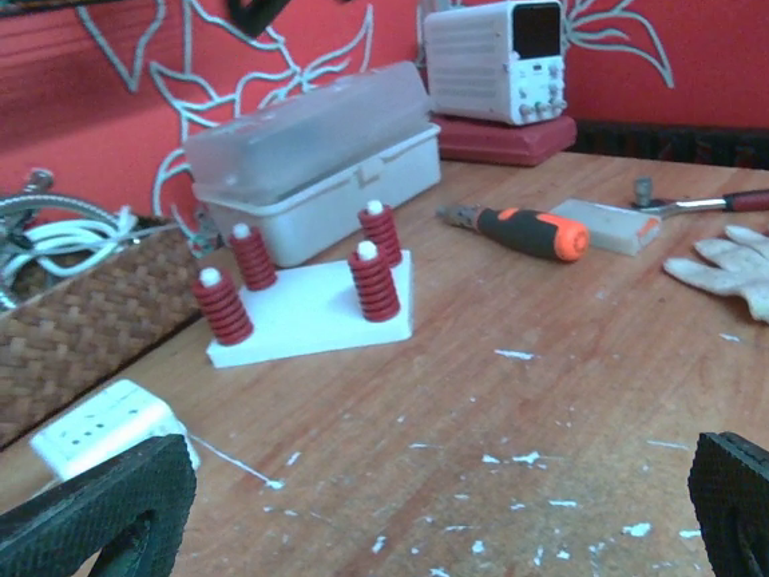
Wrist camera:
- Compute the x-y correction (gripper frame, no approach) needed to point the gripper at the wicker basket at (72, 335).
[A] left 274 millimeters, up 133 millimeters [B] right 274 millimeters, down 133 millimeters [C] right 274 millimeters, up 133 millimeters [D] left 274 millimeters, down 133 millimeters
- [D]
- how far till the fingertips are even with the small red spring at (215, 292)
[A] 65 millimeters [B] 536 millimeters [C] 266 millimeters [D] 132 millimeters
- [C]
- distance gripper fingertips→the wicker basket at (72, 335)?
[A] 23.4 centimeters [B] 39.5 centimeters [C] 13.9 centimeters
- [B]
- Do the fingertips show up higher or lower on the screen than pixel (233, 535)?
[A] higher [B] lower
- [A]
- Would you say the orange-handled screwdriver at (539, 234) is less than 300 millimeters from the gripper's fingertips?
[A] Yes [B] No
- [B]
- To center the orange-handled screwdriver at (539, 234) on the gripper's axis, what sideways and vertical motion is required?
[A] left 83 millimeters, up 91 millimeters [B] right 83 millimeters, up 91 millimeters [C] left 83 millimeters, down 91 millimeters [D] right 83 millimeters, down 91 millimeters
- [D]
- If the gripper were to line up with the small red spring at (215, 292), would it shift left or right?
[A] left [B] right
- [A]
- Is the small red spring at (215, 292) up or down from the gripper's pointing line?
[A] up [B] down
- [B]
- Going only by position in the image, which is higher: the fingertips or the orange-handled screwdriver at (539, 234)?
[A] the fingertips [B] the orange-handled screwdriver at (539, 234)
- [B]
